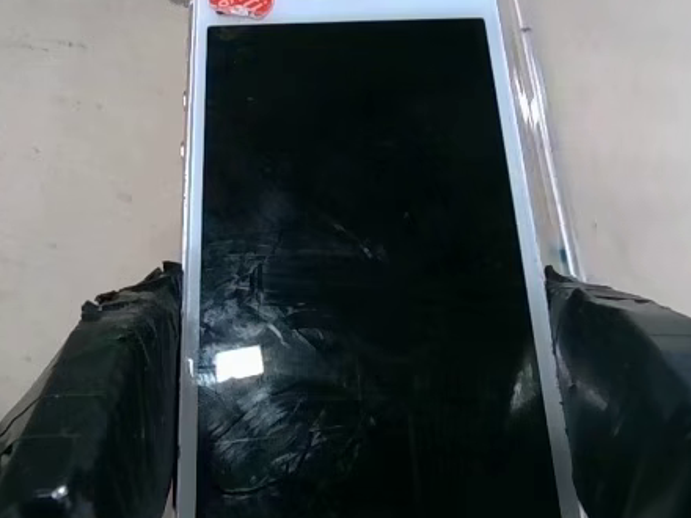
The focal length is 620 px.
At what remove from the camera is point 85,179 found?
0.378 ft

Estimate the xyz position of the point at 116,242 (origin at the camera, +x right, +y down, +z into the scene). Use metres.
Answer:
(-0.043, -0.003, 0.113)

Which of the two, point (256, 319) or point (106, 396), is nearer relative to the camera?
point (106, 396)

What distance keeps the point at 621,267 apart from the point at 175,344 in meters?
0.084

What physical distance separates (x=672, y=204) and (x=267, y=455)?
93 mm

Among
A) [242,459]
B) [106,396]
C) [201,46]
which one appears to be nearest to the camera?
[106,396]

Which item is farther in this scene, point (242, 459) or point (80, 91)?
point (80, 91)

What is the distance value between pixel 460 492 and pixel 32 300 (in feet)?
0.257

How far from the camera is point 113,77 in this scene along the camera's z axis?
12.2cm

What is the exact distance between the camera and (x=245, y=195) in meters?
0.099

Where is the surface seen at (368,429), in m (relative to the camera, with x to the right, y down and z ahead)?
(0.003, 0.024, 0.087)

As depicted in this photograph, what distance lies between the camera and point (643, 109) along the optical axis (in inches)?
5.19

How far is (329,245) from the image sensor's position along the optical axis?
97 millimetres

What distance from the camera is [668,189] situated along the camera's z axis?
127 millimetres

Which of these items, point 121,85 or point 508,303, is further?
point 121,85

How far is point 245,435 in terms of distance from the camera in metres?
0.085

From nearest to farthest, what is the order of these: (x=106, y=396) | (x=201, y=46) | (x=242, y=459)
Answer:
1. (x=106, y=396)
2. (x=242, y=459)
3. (x=201, y=46)

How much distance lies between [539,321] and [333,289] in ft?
0.102

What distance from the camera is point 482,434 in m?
0.088

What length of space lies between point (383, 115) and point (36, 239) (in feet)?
0.219

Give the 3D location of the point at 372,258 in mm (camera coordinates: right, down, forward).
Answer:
(4, 0, 97)

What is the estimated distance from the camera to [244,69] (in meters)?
0.107
